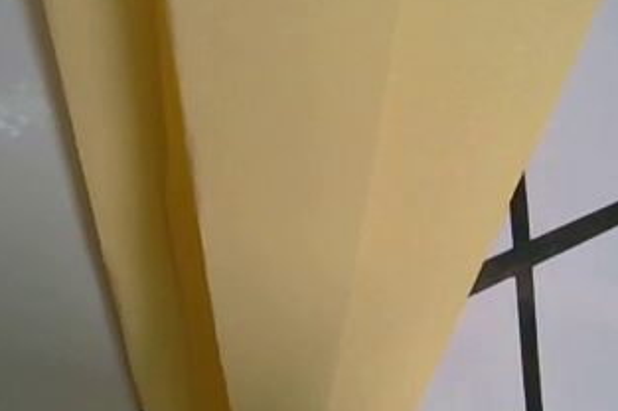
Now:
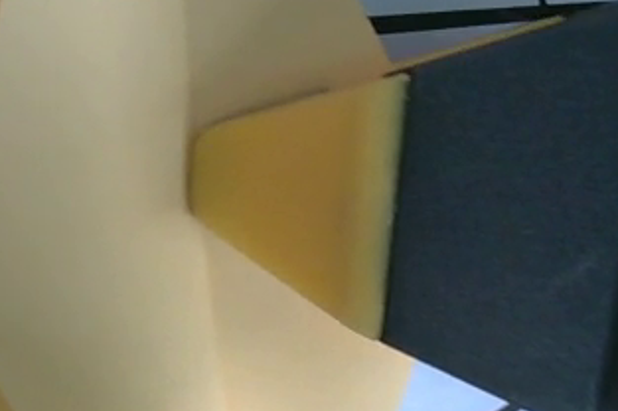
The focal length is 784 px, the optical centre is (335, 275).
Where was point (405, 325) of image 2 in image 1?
moved
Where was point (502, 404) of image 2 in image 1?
out of view
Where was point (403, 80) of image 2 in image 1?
moved
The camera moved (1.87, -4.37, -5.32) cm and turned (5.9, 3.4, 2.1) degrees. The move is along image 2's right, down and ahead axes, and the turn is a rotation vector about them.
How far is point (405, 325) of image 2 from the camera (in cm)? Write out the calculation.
Match in image 1: it moved, so can't triangulate
Depth ≈ 10.5 cm
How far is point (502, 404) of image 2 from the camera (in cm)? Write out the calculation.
Match in image 1: out of view, so can't triangulate
Depth ≈ 20.3 cm
